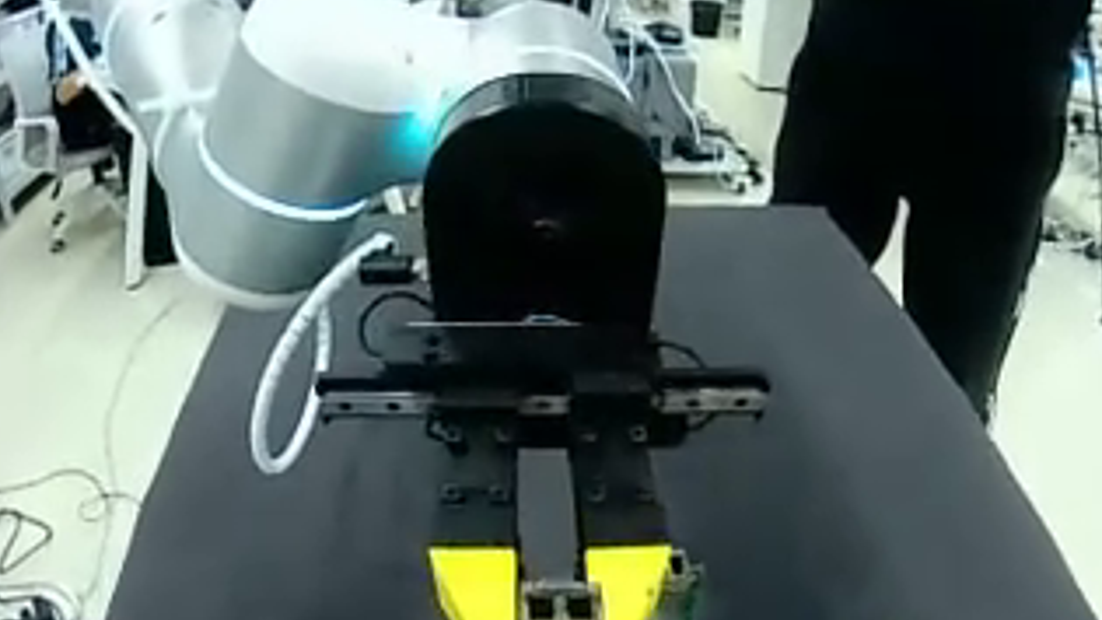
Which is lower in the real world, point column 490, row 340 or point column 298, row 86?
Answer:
Point column 490, row 340.
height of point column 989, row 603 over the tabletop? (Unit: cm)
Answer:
Approximately 0.0 centimeters.
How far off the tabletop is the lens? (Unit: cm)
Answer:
Approximately 37.8 centimeters.
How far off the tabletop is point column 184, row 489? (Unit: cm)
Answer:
Approximately 0.0 centimeters.
